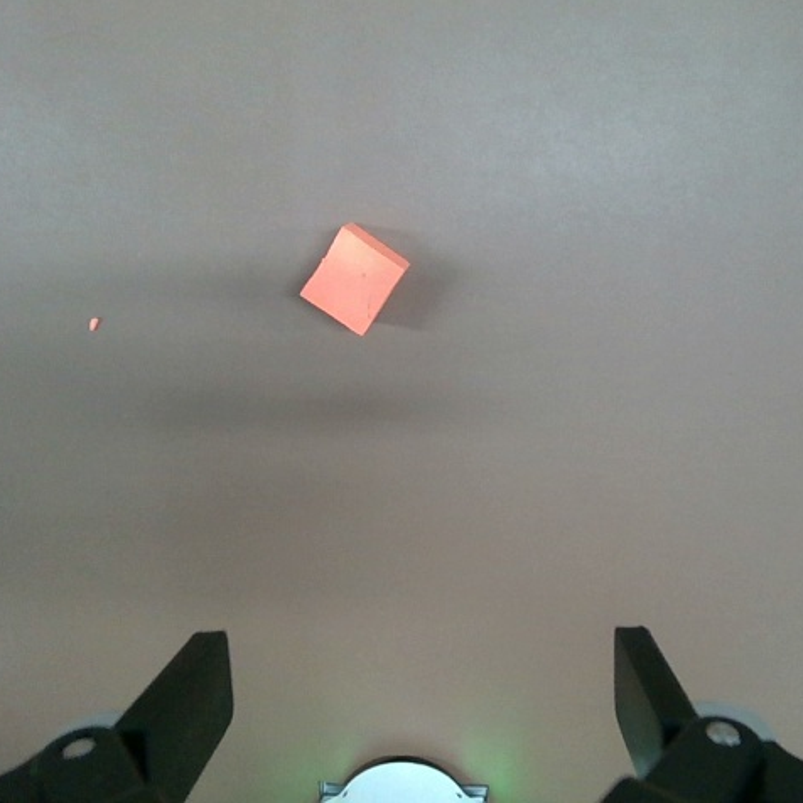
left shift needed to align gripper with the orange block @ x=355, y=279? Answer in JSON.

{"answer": true}

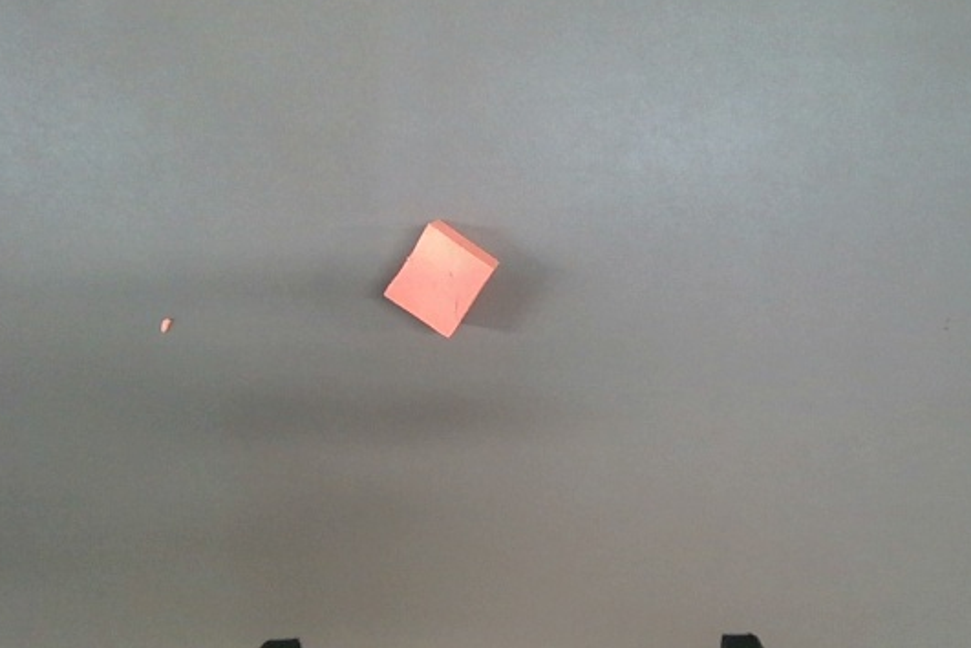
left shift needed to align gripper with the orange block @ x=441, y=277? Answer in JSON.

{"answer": true}

